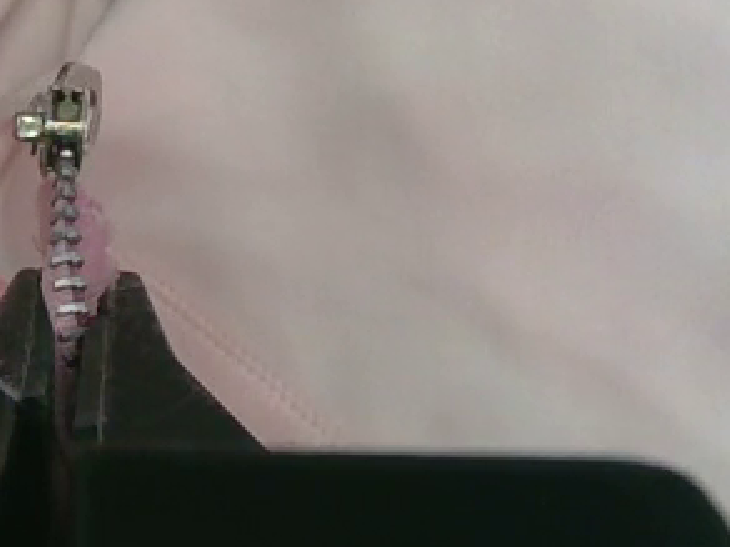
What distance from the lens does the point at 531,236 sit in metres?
0.286

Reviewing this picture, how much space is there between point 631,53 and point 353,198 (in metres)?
0.077

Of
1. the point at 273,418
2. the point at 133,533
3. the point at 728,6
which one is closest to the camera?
the point at 133,533

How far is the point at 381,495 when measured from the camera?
3.5 centimetres

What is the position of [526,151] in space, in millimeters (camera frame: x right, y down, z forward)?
(39, -31, 284)

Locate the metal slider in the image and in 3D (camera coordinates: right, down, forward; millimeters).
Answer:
(66, 111), at (-37, -20, 130)

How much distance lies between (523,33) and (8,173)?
0.494 feet

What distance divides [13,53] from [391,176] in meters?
0.128

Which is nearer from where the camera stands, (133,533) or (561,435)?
(133,533)

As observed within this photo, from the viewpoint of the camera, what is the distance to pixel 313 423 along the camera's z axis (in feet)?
0.981

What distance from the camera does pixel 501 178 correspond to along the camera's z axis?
28.6cm

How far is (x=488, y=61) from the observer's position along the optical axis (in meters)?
0.282

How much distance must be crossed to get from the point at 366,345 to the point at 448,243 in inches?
1.39

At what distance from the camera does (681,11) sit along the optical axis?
0.274 m

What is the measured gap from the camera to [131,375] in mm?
100

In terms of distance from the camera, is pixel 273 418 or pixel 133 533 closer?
pixel 133 533

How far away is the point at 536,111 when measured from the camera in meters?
0.282

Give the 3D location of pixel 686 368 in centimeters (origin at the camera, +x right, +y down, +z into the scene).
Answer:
(7.3, 2.1, 27.9)
